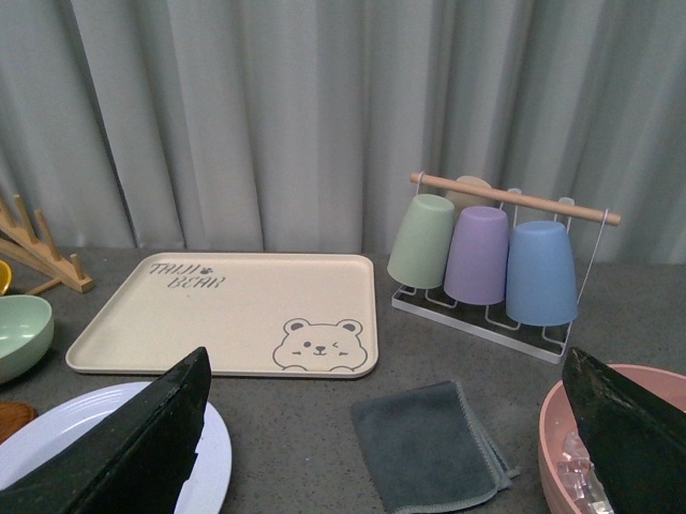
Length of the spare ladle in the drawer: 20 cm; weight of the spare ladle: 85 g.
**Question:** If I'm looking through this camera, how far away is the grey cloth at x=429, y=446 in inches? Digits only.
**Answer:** 16.0

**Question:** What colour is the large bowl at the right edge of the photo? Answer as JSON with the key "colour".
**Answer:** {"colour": "pink"}

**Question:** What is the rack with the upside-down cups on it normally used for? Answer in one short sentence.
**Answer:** It is used for holding cups while they drain and dry.

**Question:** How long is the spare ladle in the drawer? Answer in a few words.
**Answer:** 20 cm

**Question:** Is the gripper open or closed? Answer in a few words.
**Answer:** The gripper is open.

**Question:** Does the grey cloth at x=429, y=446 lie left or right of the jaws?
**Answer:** right

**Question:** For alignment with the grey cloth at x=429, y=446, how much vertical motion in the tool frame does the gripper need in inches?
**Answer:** 11.2 down

